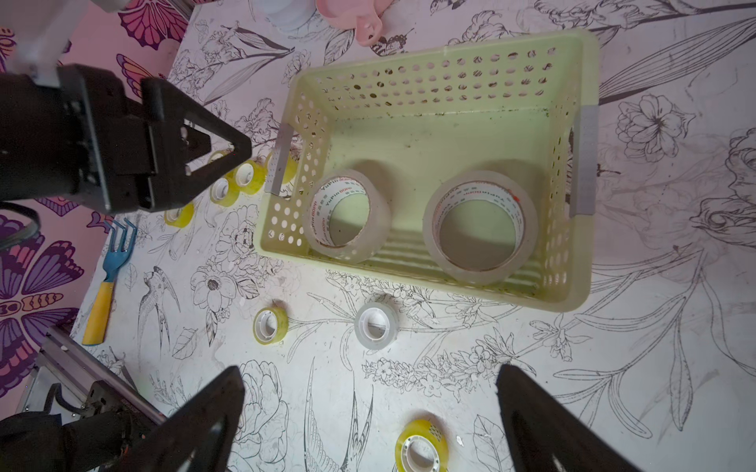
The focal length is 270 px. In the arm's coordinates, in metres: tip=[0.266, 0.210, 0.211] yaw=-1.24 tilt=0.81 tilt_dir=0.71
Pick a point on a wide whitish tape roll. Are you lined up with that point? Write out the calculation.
Wide whitish tape roll: at (486, 185)
Spot straight below the gripper: (442, 338)
Error right in the picture: about 0.056 m
Error up in the picture: about 0.134 m
Picture right, in the arm's axes = (cos(yaw), sin(yaw)) = (cos(-1.24), sin(-1.24)) = (0.325, -0.946)
Picture up, in the arm's axes = (-sin(yaw), cos(yaw)) = (0.946, 0.325)
Move = error right * picture right + error up * picture up = 0.056 * (0.325, -0.946) + 0.134 * (0.946, 0.325) = (0.145, -0.009) m
Target = tip + move = (0.266, 0.210) + (0.145, -0.009) = (0.411, 0.201) m
Distance to move = sqrt(0.145^2 + (-0.009)^2) = 0.145 m
Lined up (within 0.02 m)? 0.145 >= 0.02, so no
